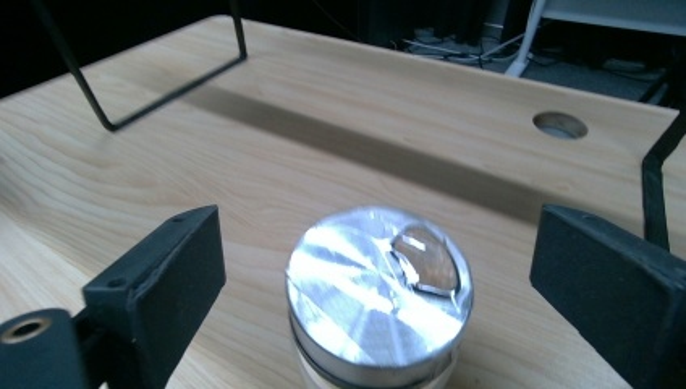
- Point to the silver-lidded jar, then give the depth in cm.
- 377,299, 9 cm
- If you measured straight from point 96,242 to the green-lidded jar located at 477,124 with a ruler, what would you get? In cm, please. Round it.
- I can't find the green-lidded jar in this picture.
